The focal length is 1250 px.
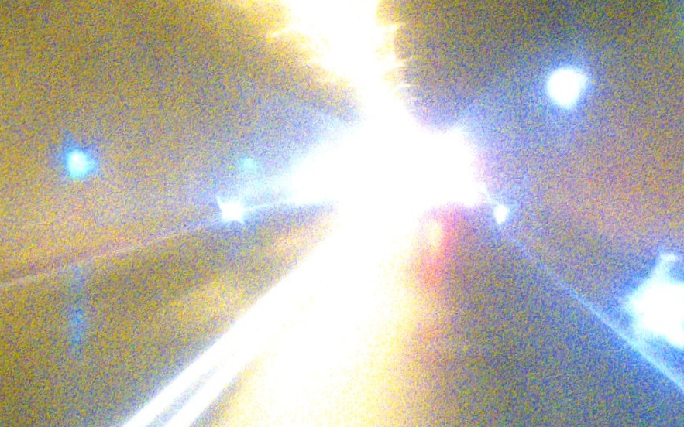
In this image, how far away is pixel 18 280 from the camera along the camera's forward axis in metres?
16.4

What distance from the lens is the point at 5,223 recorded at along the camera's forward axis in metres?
20.5

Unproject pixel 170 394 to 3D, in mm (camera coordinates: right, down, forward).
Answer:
(-1097, 1112, 8260)

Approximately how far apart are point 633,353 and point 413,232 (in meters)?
26.8

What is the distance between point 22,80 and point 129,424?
15009 mm

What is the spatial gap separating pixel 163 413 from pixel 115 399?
12.0 inches

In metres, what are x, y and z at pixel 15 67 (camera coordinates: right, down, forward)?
(-5.36, -2.31, 21.10)

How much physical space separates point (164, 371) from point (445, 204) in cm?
2911

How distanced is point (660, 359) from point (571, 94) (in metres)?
19.0

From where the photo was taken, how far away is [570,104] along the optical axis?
2966 centimetres

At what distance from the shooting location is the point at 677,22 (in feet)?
53.6

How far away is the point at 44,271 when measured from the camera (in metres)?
17.2

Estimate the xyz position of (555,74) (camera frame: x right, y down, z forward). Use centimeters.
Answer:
(493, -307, 2854)

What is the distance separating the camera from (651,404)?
8440 millimetres

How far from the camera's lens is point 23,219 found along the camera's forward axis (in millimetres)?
21030

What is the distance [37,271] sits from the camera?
17043mm

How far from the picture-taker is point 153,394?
801cm
